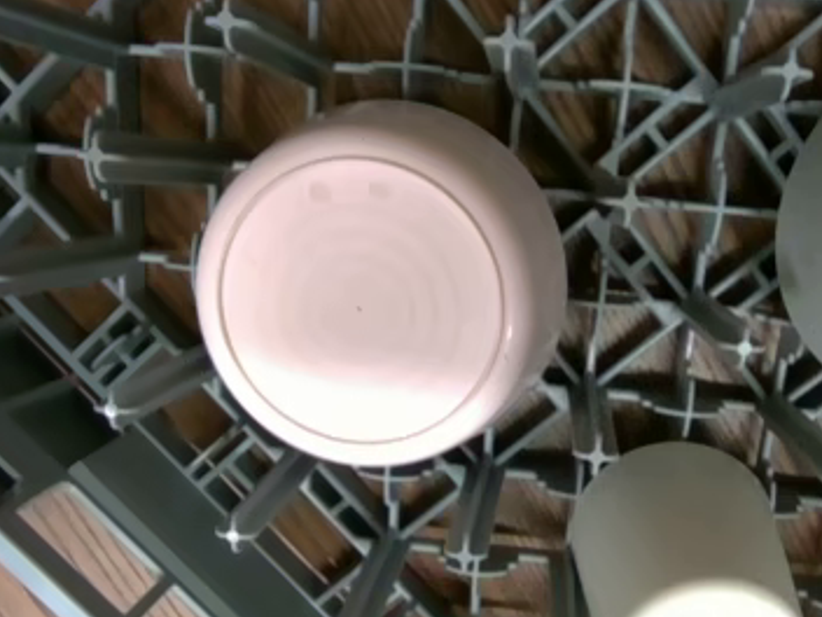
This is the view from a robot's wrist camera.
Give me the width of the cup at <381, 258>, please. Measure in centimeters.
10.9 centimeters

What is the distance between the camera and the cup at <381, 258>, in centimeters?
20.6 centimeters

